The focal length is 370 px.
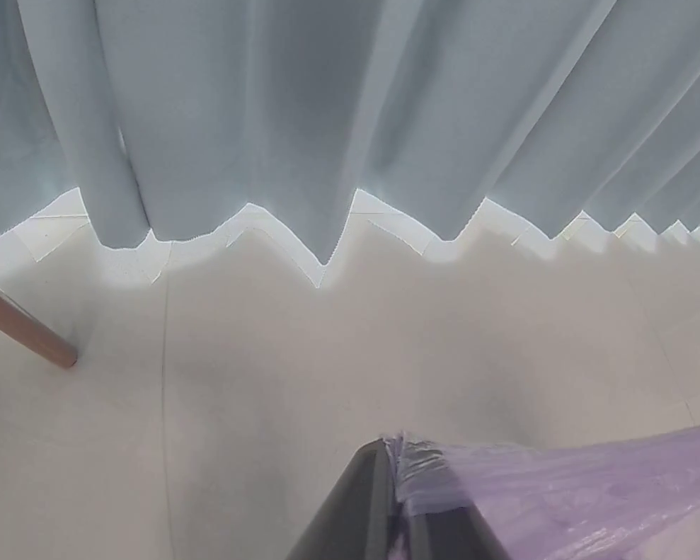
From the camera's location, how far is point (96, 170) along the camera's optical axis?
0.297m

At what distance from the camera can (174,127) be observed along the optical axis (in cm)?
29.7

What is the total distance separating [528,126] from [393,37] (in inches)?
8.22

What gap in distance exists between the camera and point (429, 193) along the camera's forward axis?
0.466m

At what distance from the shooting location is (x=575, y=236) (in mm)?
618

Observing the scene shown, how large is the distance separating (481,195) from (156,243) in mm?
428

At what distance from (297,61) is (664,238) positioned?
0.911 m

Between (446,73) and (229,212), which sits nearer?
(446,73)

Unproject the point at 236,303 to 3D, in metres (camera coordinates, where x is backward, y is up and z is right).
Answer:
(-0.431, -0.028, -0.135)

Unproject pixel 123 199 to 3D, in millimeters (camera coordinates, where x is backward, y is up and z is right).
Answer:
(-341, 79, -233)

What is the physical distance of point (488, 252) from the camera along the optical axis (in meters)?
0.551

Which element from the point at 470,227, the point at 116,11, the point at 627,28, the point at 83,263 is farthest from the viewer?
the point at 470,227

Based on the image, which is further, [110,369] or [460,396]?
[460,396]

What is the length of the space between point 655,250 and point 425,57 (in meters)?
0.714

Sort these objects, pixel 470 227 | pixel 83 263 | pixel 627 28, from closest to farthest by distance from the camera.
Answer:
pixel 627 28, pixel 83 263, pixel 470 227

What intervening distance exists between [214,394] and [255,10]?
369mm

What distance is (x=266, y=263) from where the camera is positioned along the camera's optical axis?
465mm

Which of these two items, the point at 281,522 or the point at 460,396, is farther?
the point at 460,396

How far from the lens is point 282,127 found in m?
0.347

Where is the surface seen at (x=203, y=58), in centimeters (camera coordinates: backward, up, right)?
(-26.3, 17.9, -12.5)

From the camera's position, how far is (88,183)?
0.305m

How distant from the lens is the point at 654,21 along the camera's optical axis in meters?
0.262

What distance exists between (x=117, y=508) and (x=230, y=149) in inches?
14.94
